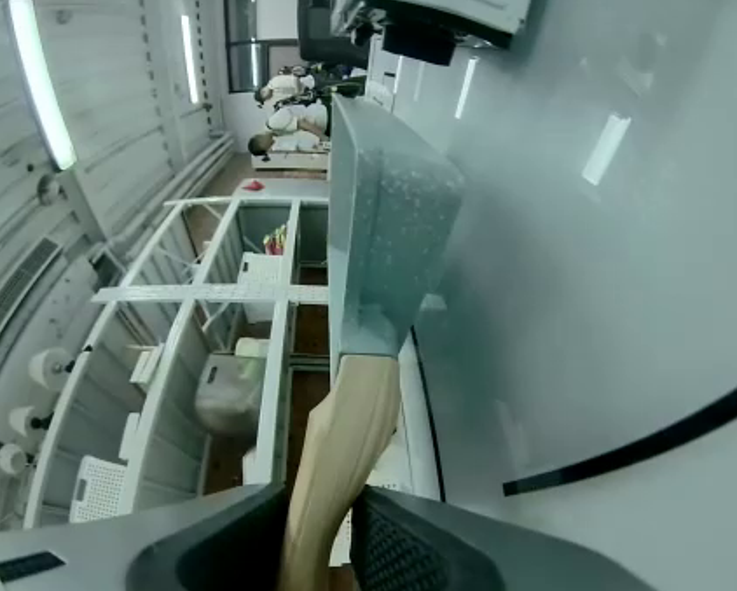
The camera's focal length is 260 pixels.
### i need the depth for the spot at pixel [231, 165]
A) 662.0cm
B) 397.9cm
B) 397.9cm

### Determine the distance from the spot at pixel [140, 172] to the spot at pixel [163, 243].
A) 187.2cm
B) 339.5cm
A) 187.2cm

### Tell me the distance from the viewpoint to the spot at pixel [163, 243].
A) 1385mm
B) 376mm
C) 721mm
A) 1385mm

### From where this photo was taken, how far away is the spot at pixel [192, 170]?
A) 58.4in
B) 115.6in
B) 115.6in

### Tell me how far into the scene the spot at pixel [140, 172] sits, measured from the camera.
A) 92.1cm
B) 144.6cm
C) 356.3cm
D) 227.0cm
D) 227.0cm

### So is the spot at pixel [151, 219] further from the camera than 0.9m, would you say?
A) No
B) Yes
B) Yes

